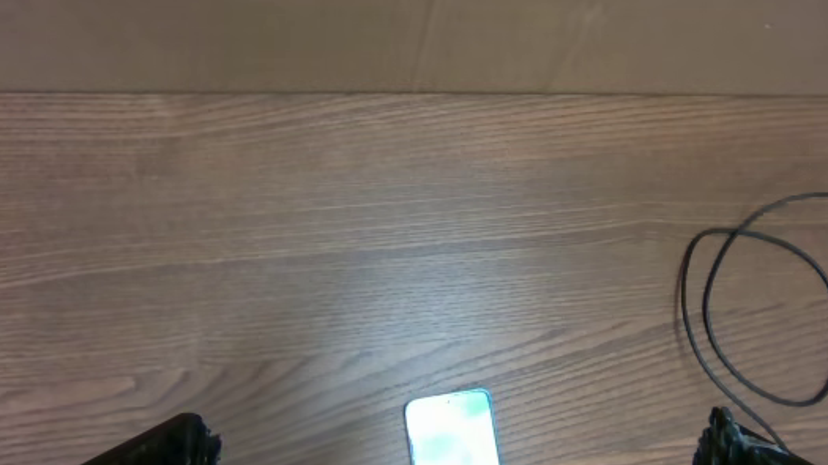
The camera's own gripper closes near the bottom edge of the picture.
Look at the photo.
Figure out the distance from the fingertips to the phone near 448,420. Roughly 36.2 centimeters.
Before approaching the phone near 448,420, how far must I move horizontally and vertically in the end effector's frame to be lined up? 1.2 centimeters to the left and 24.5 centimeters down.
